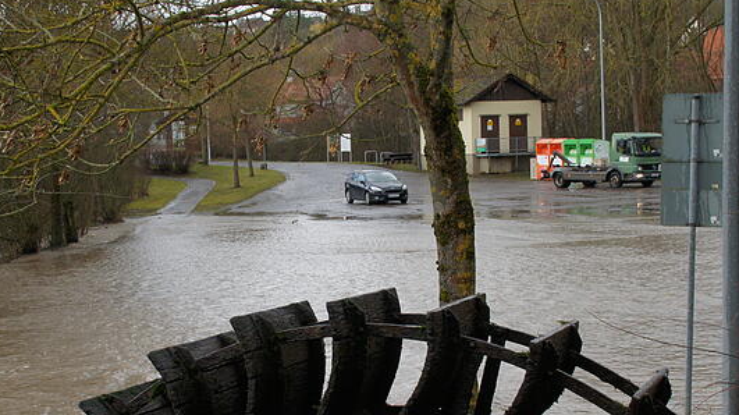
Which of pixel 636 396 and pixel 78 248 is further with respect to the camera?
pixel 78 248

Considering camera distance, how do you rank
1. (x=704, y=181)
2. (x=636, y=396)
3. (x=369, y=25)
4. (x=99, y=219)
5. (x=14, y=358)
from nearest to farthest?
(x=636, y=396) < (x=369, y=25) < (x=704, y=181) < (x=14, y=358) < (x=99, y=219)

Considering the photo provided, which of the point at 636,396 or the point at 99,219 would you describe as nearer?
the point at 636,396

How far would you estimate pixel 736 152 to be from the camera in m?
7.10

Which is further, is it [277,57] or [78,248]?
[78,248]

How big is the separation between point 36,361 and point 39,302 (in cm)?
617

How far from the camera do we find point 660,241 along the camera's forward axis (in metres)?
25.3

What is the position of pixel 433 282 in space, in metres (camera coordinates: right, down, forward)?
(1.23, 1.43, 20.06)

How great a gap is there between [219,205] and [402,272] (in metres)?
26.9

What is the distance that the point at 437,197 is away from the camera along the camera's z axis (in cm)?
764

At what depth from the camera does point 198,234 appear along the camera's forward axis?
3343 centimetres

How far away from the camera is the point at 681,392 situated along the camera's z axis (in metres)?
10.8

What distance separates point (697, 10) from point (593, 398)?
4619cm

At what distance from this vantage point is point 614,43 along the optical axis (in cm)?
5025

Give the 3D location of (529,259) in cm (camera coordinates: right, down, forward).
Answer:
(349, 114, 2287)

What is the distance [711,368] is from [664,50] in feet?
129

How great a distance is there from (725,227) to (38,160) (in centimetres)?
485

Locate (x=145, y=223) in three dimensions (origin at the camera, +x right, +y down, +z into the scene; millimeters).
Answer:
(-8697, 621, 40512)

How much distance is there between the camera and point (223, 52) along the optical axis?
26.4ft

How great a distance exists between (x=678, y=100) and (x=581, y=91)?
5565 centimetres

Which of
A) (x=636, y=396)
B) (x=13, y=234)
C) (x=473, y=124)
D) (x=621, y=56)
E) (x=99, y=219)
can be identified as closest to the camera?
(x=636, y=396)

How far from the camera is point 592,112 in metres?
60.8

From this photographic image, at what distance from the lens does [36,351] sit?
15657 millimetres
